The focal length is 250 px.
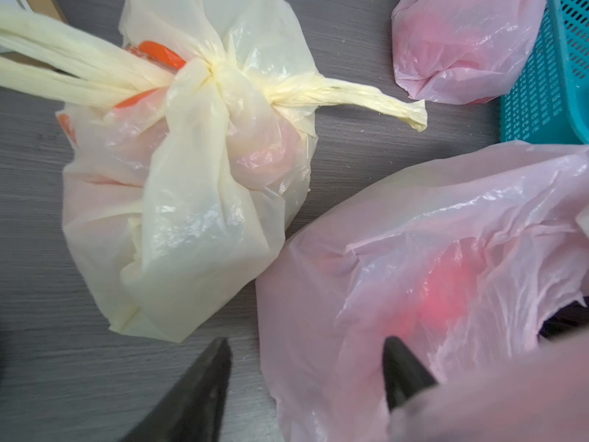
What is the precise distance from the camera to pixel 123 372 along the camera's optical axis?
0.635 feet

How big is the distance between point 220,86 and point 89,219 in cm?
10.8

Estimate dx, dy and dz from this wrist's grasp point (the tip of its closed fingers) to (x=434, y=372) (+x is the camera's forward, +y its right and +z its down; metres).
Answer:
(0.042, 0.077, 0.031)

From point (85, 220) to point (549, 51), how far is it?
482 mm

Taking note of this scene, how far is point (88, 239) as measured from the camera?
0.150 metres

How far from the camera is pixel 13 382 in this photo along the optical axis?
7.01 inches

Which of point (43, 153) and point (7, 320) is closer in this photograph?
point (7, 320)

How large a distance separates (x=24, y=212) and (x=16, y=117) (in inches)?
3.49

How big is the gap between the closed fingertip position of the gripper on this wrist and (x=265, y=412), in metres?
0.150

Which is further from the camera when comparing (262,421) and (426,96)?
(426,96)

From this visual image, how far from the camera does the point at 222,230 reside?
0.129 meters

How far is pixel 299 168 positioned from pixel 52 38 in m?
0.165

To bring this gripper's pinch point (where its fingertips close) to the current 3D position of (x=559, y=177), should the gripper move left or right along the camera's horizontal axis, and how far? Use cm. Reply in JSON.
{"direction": "right", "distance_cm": 15.1}

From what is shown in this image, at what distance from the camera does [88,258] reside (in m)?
0.155

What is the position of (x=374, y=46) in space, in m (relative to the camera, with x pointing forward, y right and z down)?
(0.373, 0.124, -0.253)

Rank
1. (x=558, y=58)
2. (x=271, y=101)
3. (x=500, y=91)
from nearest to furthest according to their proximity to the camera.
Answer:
(x=271, y=101)
(x=558, y=58)
(x=500, y=91)

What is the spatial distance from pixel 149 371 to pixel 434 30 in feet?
1.425

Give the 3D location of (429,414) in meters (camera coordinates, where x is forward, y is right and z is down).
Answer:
(0.063, 0.034, 0.046)

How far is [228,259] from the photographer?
0.141 m

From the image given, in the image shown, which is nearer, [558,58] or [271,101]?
[271,101]

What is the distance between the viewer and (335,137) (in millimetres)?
304

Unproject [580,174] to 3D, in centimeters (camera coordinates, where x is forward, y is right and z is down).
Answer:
(13.7, 16.3, -2.5)

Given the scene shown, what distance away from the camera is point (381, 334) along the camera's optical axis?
13.4 cm

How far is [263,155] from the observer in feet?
0.559

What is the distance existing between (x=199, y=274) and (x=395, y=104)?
0.200m

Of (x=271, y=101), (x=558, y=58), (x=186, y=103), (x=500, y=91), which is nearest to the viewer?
(x=186, y=103)

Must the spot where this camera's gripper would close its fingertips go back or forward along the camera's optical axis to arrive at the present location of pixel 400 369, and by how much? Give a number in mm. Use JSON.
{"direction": "back", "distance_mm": 19}
